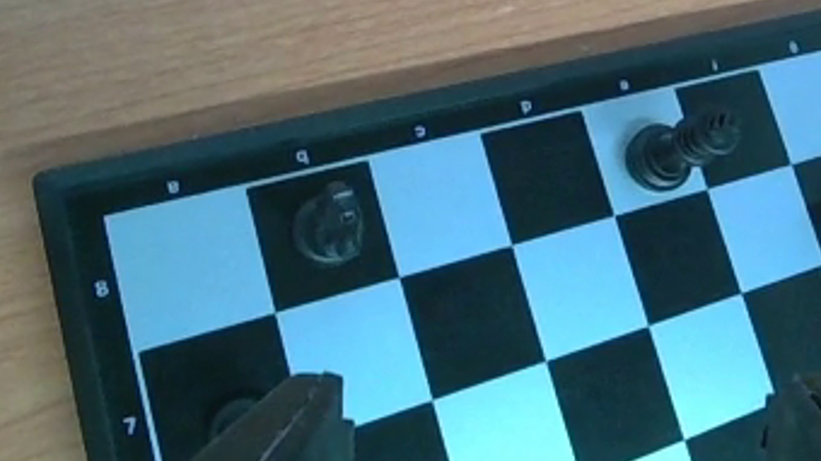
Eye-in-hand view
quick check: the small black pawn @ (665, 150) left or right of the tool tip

right

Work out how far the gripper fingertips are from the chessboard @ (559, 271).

approx. 16.2 cm

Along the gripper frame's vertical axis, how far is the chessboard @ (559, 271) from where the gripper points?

down 8.0 cm

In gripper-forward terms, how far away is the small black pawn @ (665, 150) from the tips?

approx. 16.0 cm

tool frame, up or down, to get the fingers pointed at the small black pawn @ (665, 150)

down

